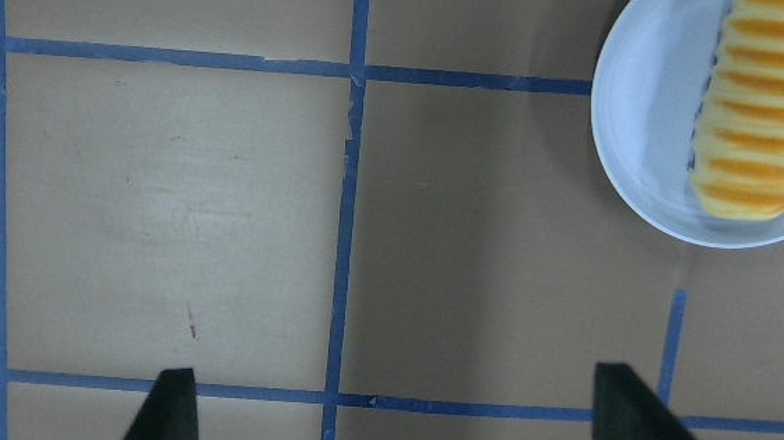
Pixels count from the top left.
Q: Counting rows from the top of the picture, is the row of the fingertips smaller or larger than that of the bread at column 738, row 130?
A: The row number is larger for the fingertips.
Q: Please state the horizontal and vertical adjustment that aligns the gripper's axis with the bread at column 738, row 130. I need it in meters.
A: It's 0.233 meters right and 0.042 meters up.
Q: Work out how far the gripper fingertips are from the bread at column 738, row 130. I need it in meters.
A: 0.339 meters in a straight line.
